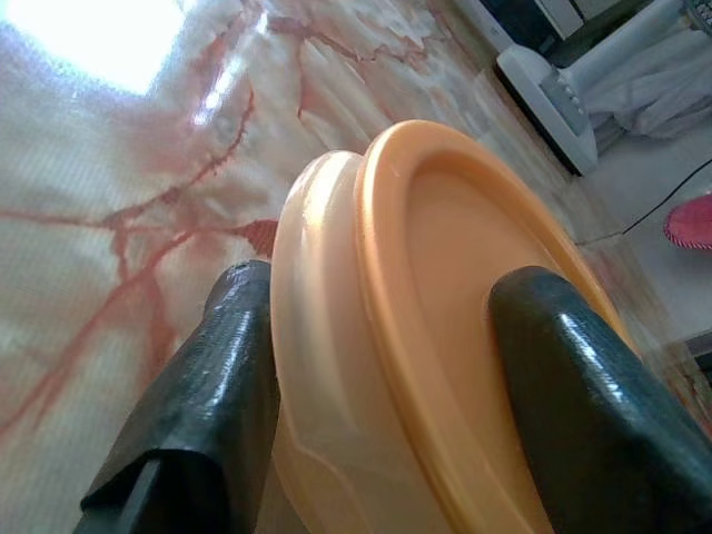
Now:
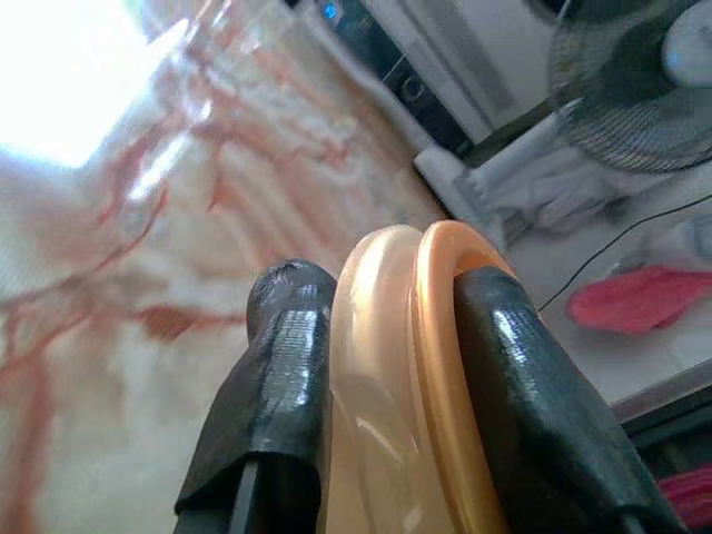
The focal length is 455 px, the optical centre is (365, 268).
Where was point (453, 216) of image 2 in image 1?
[539, 124]
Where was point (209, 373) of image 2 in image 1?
hidden
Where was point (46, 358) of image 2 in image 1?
[159, 276]
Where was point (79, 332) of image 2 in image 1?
[187, 248]
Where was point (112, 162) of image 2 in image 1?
[196, 62]
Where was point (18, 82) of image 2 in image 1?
out of view
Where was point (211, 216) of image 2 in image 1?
[301, 123]
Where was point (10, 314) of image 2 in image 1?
[117, 229]
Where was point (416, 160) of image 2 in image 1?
[498, 61]
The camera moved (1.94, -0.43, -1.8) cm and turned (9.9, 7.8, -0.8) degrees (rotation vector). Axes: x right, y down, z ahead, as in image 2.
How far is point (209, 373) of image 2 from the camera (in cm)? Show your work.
In image 1: hidden, so can't triangulate
Depth ≈ 15.7 cm
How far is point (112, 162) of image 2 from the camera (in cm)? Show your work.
In image 1: (196, 62)
Lens distortion: small
With the camera's turn undone = (196, 62) rotated by (-9.9, -7.8, 0.8) degrees = (137, 139)
Disparity in x = 137 - 112 = 25 px
Pixels from centre = 137 - 365 = -228 px
Depth = (focal length · move right - pixels from centre · move ahead) / disparity = (455 · 1.94 - (-228) · (-1.8)) / 25 = (882.7 - 410.4) / 25 = 472.3 / 25 = 18.9 cm
